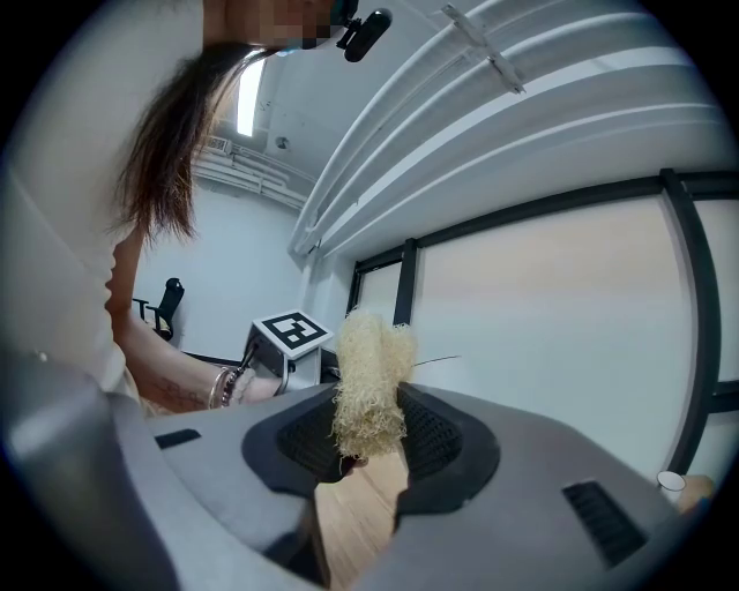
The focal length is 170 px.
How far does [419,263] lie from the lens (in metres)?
1.349

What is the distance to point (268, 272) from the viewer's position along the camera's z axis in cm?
238.3

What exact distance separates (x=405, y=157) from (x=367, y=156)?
320 mm

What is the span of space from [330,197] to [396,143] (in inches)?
41.31

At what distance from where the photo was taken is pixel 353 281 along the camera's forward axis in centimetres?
216.6

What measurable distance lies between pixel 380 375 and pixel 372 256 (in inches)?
75.51

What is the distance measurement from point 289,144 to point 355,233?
5.690ft

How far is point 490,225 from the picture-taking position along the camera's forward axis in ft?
2.886

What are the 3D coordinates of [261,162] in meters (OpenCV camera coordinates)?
(-1.683, -2.093, 2.012)

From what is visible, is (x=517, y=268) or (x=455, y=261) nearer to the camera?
(x=517, y=268)

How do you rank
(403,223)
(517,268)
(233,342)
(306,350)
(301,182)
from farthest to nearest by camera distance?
(301,182), (233,342), (403,223), (517,268), (306,350)

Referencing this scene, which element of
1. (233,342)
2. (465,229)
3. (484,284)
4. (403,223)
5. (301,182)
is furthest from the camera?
(301,182)

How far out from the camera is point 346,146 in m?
0.813

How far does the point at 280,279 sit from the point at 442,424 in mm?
2812

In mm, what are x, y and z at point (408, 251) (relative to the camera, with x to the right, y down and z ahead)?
(302, -389, 1389)

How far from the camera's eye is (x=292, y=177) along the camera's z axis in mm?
2366

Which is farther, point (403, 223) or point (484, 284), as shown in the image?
point (403, 223)

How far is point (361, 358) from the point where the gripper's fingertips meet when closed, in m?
0.015

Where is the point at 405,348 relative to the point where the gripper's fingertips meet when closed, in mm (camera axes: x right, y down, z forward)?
(30, -19, 8)

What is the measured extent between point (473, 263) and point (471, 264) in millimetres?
18

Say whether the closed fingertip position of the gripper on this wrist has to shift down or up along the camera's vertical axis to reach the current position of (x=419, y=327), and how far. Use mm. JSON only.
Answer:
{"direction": "down", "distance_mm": 155}

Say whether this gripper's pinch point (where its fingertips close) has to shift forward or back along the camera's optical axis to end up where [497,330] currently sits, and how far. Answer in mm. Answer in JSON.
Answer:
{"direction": "forward", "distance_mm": 664}

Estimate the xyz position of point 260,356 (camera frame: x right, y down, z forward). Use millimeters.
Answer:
(-112, 59, 155)

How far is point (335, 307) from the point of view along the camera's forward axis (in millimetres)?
2083

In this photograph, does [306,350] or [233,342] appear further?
[233,342]

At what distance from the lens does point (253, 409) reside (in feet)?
0.206

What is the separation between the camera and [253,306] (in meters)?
2.222
